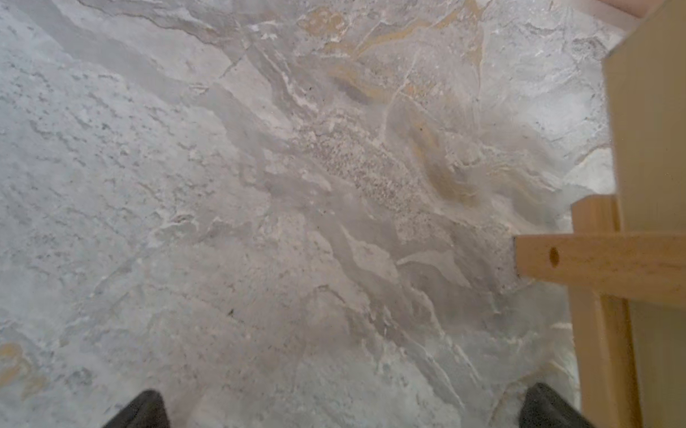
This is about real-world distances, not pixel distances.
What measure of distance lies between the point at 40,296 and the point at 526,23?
271mm

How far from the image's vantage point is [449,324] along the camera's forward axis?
17.3cm

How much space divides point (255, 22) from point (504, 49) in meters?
0.142

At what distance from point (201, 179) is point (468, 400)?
143 mm

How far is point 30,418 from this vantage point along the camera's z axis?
0.415 ft

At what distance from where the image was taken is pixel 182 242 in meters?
0.148

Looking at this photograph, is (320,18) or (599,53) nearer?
(320,18)

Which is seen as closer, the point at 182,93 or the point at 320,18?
the point at 182,93

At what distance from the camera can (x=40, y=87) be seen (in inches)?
5.67

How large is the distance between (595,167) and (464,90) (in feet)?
0.294

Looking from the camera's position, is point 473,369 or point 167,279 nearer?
point 167,279

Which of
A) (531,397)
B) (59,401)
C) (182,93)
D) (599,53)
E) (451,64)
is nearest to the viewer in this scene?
(531,397)

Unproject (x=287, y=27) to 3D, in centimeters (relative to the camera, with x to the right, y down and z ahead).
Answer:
(-2.7, -8.5, 17.9)

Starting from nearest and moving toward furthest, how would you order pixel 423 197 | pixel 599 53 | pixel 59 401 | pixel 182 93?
pixel 59 401
pixel 182 93
pixel 423 197
pixel 599 53

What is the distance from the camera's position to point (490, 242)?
7.39 inches

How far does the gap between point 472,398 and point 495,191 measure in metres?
0.092

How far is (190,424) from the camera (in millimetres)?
139

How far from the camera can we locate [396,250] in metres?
0.173

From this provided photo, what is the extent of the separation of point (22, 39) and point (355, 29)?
5.54 inches

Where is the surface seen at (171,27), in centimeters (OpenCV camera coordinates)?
(-7.6, -7.7, 16.3)

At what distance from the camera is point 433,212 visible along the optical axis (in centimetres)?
18.2

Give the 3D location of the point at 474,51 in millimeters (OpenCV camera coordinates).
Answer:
(74, -87, 209)

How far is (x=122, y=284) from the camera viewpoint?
0.140m
